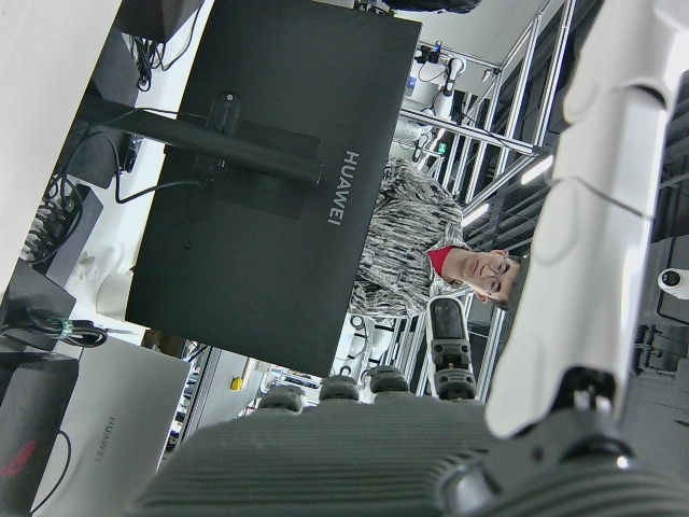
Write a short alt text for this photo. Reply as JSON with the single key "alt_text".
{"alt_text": "Sideways view past a grey robotic hand to the back of a monitor, with a person standing behind it in a workspace"}
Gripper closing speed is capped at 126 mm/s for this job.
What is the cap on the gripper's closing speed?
126 mm/s
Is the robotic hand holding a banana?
No, there is no banana in the robotic hand.
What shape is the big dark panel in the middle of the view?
Rectangular
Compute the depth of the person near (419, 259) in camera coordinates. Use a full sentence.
From the viewpoint of this photo, the person near (419, 259) is 62.9 inches away.
